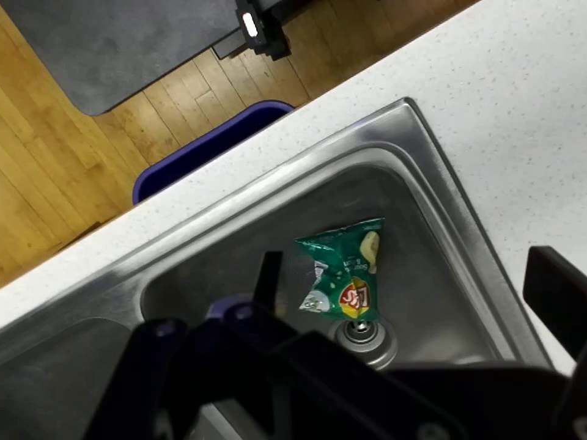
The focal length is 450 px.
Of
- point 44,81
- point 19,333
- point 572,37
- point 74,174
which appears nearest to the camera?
point 572,37

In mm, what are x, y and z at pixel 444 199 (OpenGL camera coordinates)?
(164, 22, -473)

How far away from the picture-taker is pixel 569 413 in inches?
2.72

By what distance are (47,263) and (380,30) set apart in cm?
102.2

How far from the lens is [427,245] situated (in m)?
0.626

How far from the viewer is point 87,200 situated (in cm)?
145.3

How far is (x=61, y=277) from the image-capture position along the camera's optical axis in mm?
545

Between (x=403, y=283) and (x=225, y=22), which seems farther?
(x=403, y=283)

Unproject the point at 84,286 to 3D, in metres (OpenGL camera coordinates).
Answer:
(-0.247, -0.078, -0.546)

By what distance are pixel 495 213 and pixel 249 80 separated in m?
0.960

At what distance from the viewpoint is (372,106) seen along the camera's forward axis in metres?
0.448

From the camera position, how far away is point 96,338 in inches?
28.57

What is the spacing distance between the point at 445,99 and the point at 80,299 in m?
0.477

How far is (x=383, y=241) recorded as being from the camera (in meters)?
0.633

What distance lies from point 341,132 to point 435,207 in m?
0.132

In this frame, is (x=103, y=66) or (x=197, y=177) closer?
(x=103, y=66)

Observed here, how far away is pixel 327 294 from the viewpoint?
592 mm

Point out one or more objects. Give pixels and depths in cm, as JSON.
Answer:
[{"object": "whole packet", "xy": [347, 269], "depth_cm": 58.2}]
